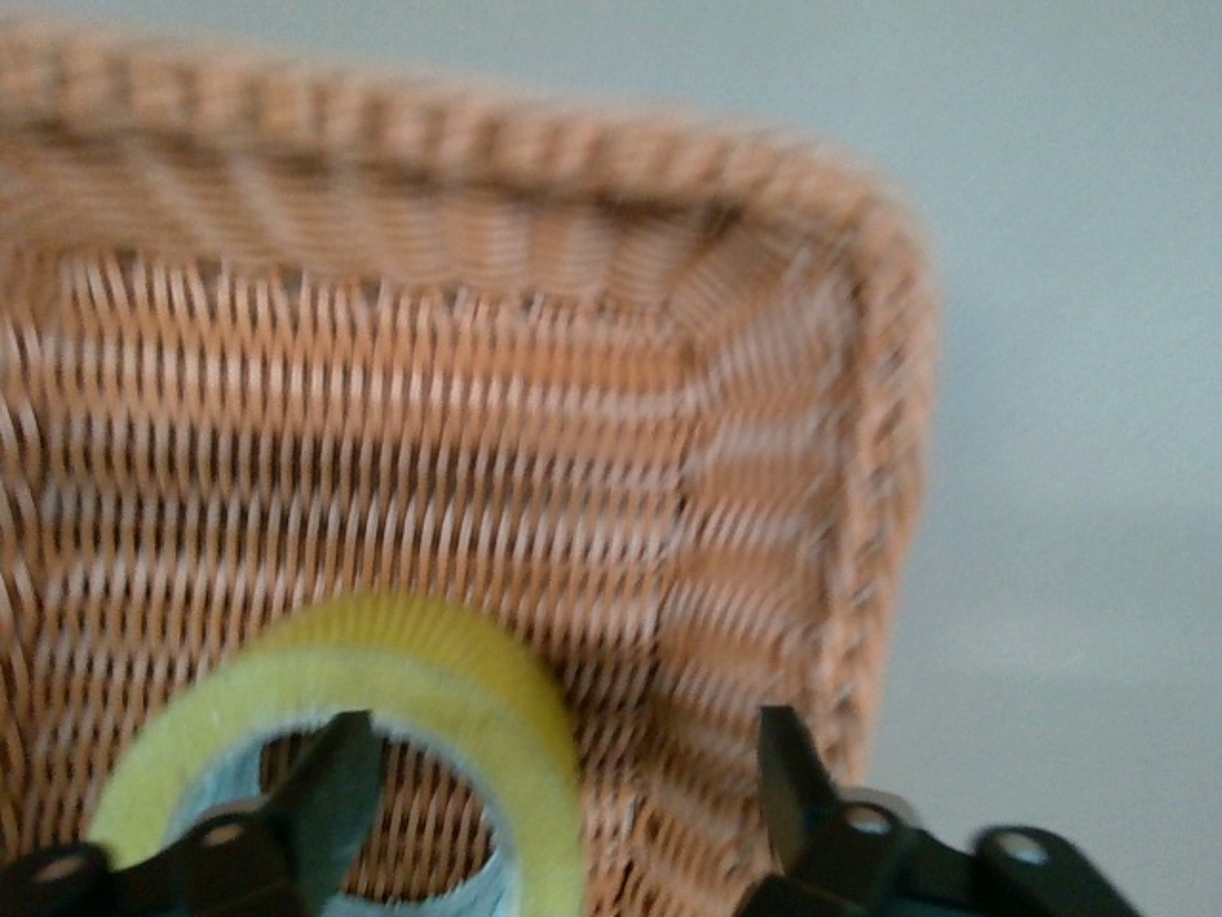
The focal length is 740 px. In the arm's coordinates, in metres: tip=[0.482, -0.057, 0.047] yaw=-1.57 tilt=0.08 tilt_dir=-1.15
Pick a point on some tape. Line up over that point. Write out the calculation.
Tape: at (447, 686)
Spot straight below the gripper: (564, 659)
Offset right in the image ≈ -0.025 m
Offset up in the image ≈ 0.011 m (as if seen from straight overhead; perspective puts the point's pixel below the landing spot)
Image right, in the arm's axes = (cos(yaw), sin(yaw)) = (cos(-1.57), sin(-1.57)) = (0.001, -1.000)
Image up, in the arm's axes = (-sin(yaw), cos(yaw)) = (1.000, 0.001)
Move = offset right · image right + offset up · image up = -0.025 · (0.001, -1.000) + 0.011 · (1.000, 0.001) = (0.011, 0.025) m
Goal = tip + move = (0.482, -0.057) + (0.011, 0.025) = (0.493, -0.032) m
Length of the move = √(0.011² + 0.025²) = 0.027 m
Already lined up (within 0.02 m)? 0.027 ≥ 0.02, so no
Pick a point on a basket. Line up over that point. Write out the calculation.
Basket: at (579, 373)
Spot straight below the gripper: (564, 659)
Offset right in the image ≈ 0.006 m
Offset up in the image ≈ 0.080 m
Image right, in the arm's axes = (cos(yaw), sin(yaw)) = (cos(-1.57), sin(-1.57)) = (0.001, -1.000)
Image up, in the arm's axes = (-sin(yaw), cos(yaw)) = (1.000, 0.001)
Move = offset right · image right + offset up · image up = 0.006 · (0.001, -1.000) + 0.080 · (1.000, 0.001) = (0.080, -0.006) m
Goal = tip + move = (0.482, -0.057) + (0.080, -0.006) = (0.562, -0.063) m
Length of the move = √(0.080² + (-0.006)²) = 0.080 m
Already lined up (within 0.02 m)? 0.080 ≥ 0.02, so no
